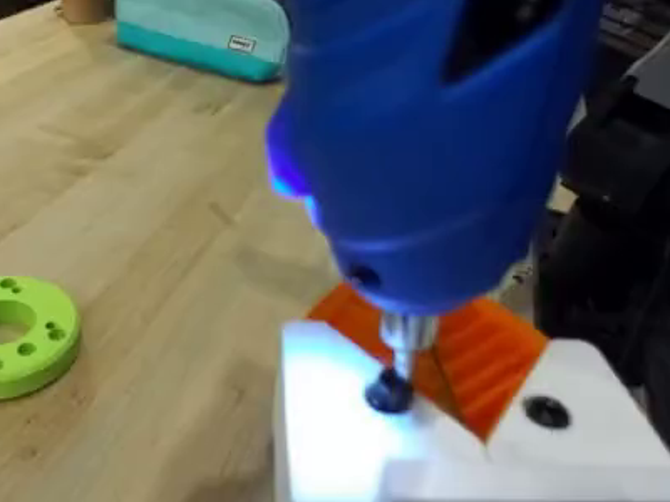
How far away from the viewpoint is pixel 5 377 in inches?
11.58

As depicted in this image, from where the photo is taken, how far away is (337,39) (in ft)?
0.251

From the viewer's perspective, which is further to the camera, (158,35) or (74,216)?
(158,35)

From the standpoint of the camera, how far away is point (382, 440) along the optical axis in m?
0.088

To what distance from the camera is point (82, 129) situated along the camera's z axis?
1.746 ft

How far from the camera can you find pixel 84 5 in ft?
2.418

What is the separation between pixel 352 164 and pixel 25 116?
21.40 inches

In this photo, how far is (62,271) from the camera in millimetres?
384

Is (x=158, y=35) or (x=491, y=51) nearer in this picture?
(x=491, y=51)

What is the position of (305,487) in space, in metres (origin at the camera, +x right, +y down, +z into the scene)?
(-0.004, 0.031, 0.081)

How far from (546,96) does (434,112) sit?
0.046 feet

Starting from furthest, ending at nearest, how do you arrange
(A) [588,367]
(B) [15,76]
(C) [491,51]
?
(B) [15,76] > (A) [588,367] > (C) [491,51]

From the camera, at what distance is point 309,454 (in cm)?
8.5

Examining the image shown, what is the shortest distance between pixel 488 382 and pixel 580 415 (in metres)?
0.021

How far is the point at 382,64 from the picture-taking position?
0.075 metres

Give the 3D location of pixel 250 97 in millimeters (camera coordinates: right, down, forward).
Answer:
(-92, -166, 653)

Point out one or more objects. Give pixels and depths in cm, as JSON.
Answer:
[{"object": "white holder", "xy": [342, 427], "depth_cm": 9.0}, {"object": "dark screw", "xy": [391, 392], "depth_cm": 9.4}, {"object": "screwdriver", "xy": [426, 109], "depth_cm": 7.6}, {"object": "teal case", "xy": [200, 24], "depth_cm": 66.7}]
